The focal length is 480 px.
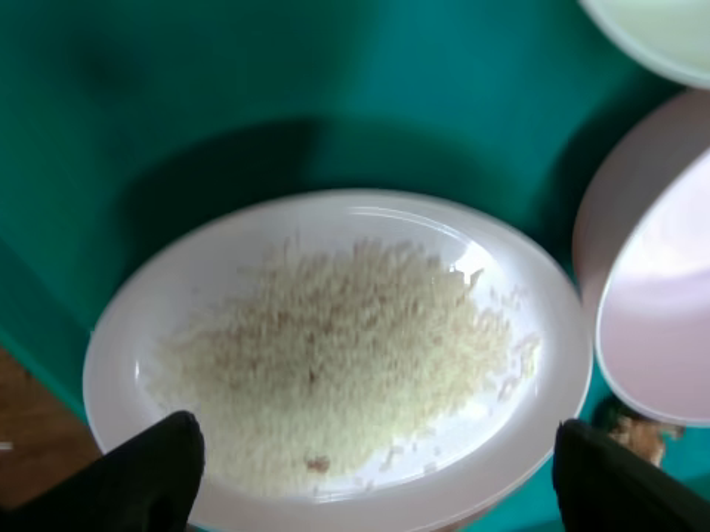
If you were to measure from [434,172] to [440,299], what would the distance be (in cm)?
4.8

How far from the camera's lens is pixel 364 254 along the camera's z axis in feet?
0.535

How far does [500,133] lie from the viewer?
0.148 metres

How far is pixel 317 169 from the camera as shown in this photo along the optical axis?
15.1cm

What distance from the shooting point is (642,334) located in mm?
180

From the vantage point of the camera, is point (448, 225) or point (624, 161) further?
point (448, 225)

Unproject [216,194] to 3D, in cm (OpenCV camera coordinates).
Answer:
(-4.3, -2.3, 15.4)

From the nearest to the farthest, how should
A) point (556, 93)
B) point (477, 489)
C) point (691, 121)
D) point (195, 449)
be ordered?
point (195, 449) → point (691, 121) → point (556, 93) → point (477, 489)

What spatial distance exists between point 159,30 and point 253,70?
0.025 metres

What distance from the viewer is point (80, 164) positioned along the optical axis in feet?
0.480

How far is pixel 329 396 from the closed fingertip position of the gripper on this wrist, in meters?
0.103

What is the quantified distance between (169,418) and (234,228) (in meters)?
0.069

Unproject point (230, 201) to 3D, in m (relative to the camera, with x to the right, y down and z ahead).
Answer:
(-0.040, -0.021, 0.156)

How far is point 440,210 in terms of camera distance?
0.506 feet

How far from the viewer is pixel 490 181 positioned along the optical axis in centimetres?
15.7

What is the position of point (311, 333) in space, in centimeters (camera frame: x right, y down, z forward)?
(-1.6, 2.5, 17.6)

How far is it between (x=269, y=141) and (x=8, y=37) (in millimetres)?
70

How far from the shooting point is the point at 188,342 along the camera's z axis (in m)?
0.176

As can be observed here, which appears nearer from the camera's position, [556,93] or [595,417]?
[556,93]

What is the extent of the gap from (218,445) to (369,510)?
0.277 ft

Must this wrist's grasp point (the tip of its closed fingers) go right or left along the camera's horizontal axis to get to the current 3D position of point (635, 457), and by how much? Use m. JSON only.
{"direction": "right", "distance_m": 0.040}

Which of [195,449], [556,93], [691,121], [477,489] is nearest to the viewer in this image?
[195,449]

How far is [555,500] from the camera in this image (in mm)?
270

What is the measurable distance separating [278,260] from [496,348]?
9.6 centimetres

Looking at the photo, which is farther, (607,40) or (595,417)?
(595,417)

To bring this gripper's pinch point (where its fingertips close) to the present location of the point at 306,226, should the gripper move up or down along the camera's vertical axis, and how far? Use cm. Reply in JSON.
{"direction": "up", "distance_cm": 4.7}

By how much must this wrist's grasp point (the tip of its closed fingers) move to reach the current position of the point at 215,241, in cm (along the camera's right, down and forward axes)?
(-4.6, -4.1, 5.2)
